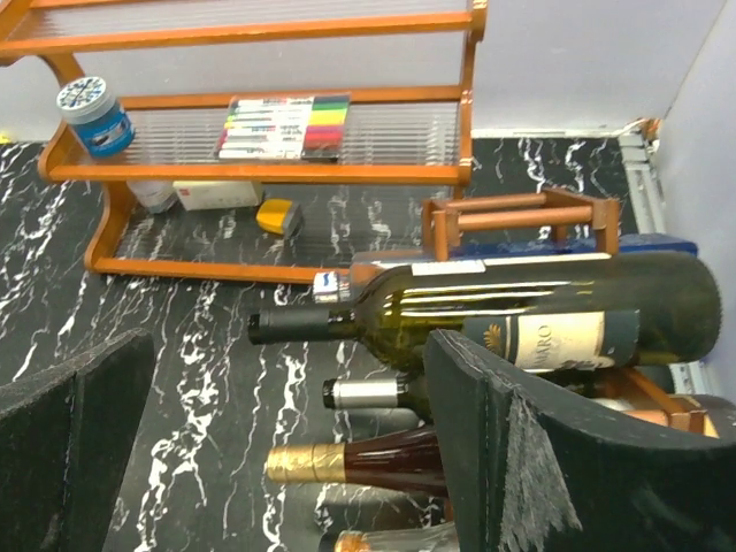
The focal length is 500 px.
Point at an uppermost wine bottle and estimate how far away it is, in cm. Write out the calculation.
Location: (588, 311)
Endpoints: (248, 328), (720, 304)
Apparent size = √((720 − 248)² + (328 − 304)²) = 473 px
Actual size ≈ 29.2 cm
Distance from the camera = focal length × actual size ÷ apparent size = 500 × 29.2 ÷ 473 = 30.9 cm
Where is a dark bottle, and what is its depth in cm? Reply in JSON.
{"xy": [391, 460], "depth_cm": 36.2}
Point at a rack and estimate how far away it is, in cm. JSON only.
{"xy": [407, 123], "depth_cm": 55.0}
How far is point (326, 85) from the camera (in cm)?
74.1
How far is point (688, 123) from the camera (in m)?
0.625
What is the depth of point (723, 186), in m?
0.536
